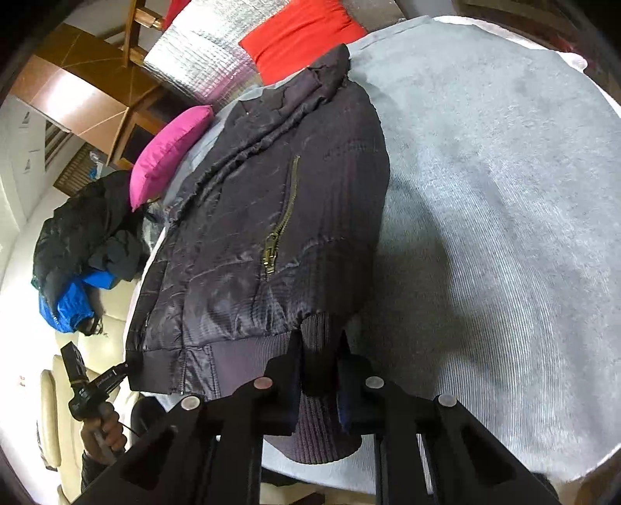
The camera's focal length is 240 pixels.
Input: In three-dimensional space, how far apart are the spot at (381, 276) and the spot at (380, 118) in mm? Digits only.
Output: 174
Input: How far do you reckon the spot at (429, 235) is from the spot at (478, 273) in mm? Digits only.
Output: 40
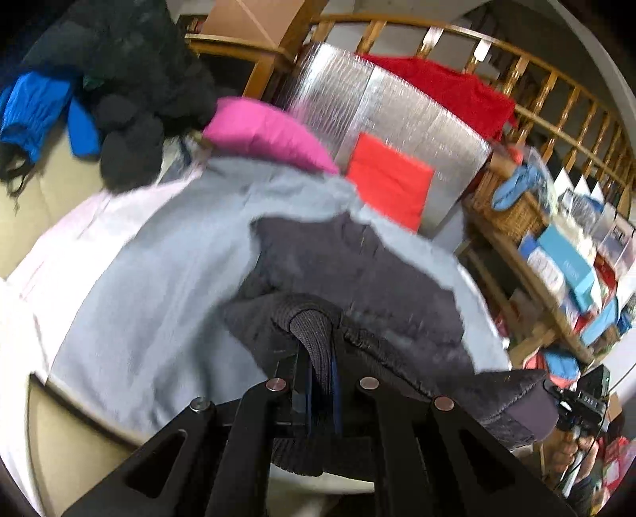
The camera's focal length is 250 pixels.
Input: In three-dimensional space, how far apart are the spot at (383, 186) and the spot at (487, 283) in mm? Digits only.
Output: 762
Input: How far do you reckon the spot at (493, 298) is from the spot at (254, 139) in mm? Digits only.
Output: 1269
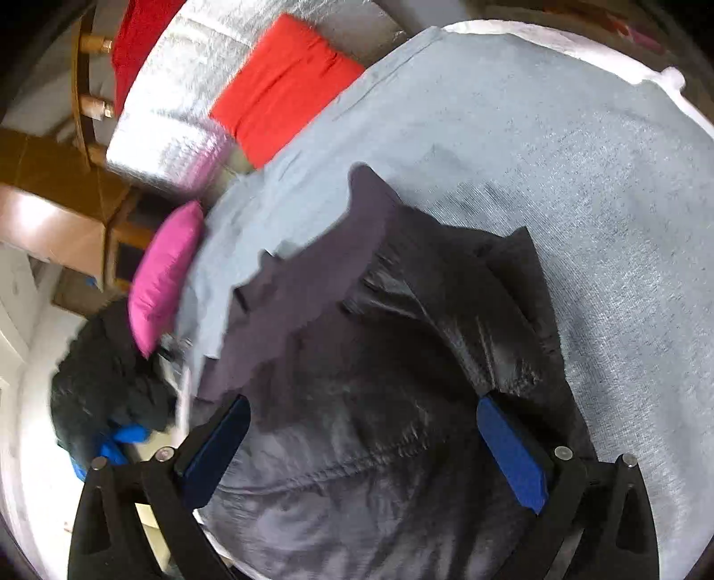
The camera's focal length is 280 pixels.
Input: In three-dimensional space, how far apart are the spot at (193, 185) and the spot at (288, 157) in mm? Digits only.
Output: 588
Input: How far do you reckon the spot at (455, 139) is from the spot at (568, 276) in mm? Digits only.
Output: 169
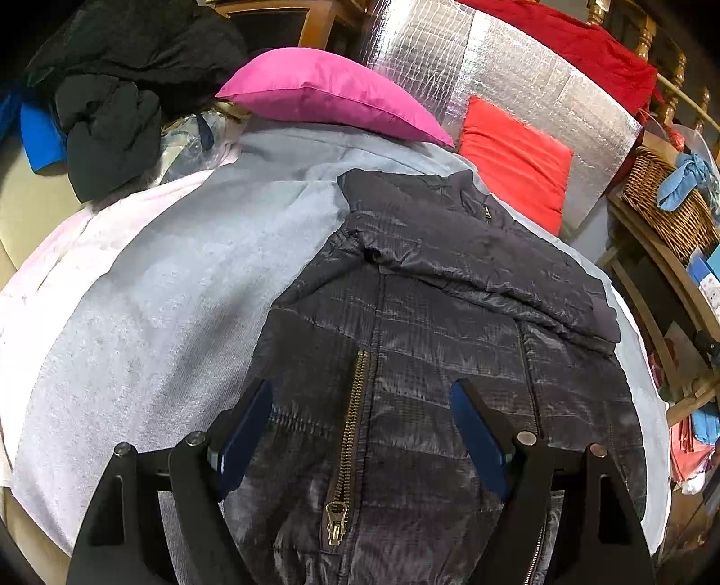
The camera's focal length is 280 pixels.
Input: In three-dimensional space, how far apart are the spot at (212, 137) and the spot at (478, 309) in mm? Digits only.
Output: 495
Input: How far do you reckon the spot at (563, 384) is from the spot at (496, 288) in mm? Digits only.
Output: 137
